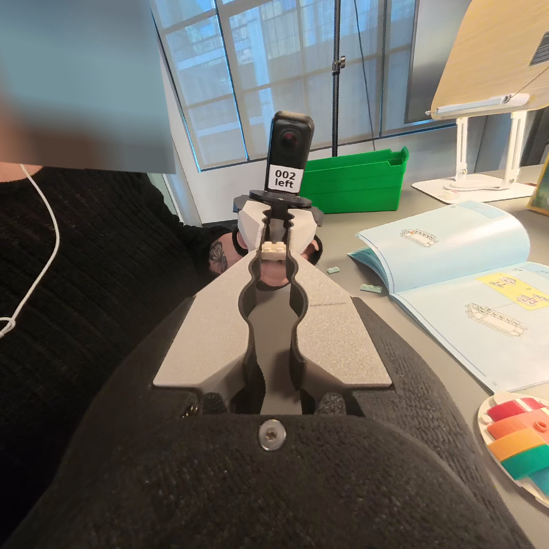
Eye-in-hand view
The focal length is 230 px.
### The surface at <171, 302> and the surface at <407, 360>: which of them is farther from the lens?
Looks like the surface at <171, 302>.

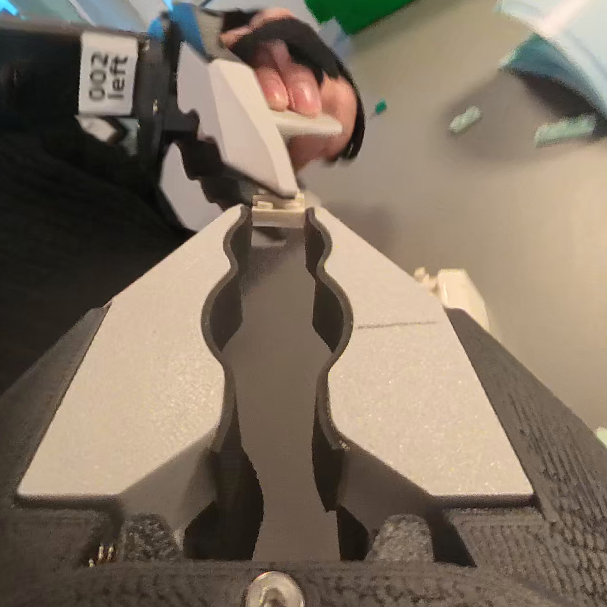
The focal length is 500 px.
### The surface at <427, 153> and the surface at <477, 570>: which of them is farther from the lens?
Looks like the surface at <427, 153>.

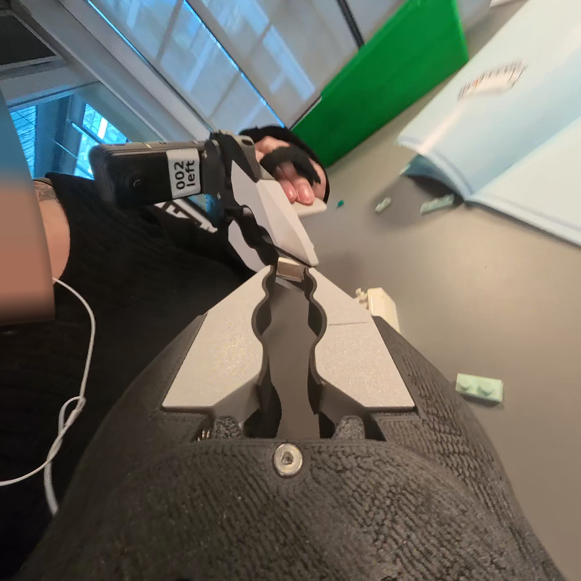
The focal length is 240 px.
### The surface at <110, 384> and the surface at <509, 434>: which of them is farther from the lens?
Looks like the surface at <110, 384>.

